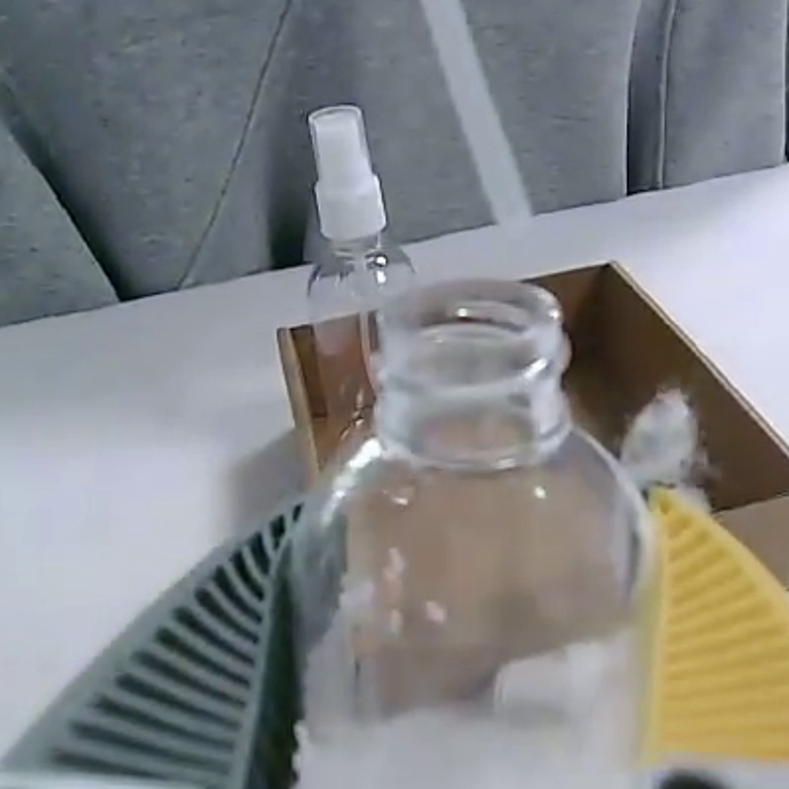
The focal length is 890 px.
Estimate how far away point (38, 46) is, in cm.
44.4
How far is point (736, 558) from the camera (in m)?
0.10
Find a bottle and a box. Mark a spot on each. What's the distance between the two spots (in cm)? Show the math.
Bottle: pixel (360, 265), depth ≈ 33.4 cm
Box: pixel (629, 352), depth ≈ 39.0 cm
Offset in the image plane ≈ 11.8 cm
Depth offset = 39.0 - 33.4 = 5.6 cm
Distance = sqrt(offset in the image plane^2 + depth offset^2) = sqrt(11.8^2 + 5.6^2) = 13.1 cm
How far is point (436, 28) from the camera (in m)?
0.48
